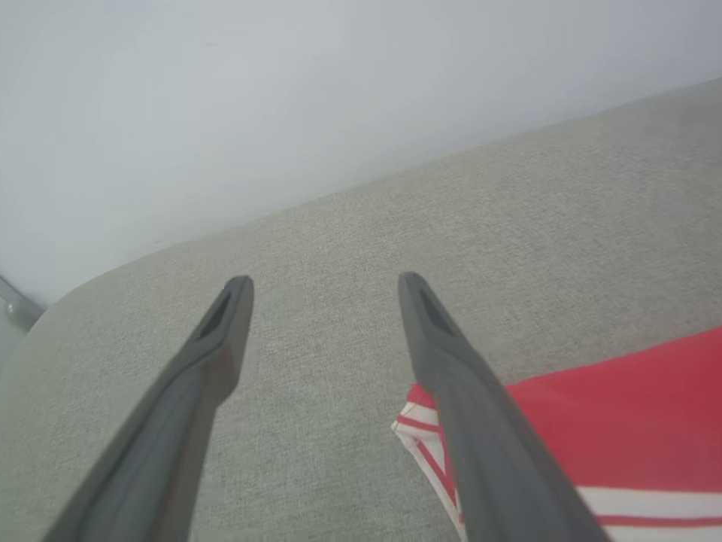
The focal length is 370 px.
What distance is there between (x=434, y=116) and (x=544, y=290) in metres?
0.413

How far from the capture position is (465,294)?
10.25 inches

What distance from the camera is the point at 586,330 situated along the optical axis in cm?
22.2

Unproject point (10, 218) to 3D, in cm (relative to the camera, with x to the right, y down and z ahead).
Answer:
(-58.4, -8.7, 56.6)

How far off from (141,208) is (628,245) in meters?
0.655

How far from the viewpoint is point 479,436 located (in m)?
0.065

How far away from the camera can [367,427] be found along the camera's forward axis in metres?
0.211

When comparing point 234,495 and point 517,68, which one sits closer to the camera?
point 234,495

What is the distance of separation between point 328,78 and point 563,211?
374mm

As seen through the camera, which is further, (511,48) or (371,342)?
(511,48)

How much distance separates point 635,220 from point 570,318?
108mm

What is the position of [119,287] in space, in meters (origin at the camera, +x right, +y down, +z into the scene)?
(-0.268, 0.018, 0.395)

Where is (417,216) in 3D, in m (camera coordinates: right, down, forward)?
(0.053, -0.051, 0.343)

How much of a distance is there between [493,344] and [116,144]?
0.583 meters

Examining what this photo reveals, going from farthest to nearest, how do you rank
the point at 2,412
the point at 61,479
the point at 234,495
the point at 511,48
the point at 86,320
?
the point at 511,48 > the point at 86,320 > the point at 2,412 > the point at 61,479 > the point at 234,495

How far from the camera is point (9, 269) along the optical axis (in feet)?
2.064

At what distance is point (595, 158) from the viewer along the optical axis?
1.126 ft

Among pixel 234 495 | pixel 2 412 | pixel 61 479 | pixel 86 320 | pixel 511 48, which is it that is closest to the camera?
pixel 234 495

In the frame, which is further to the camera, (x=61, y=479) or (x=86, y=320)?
(x=86, y=320)

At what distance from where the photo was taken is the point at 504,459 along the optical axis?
0.197 ft

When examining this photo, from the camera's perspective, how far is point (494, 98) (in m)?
0.569

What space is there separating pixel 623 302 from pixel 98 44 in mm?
624

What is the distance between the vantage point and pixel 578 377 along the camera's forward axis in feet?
0.658
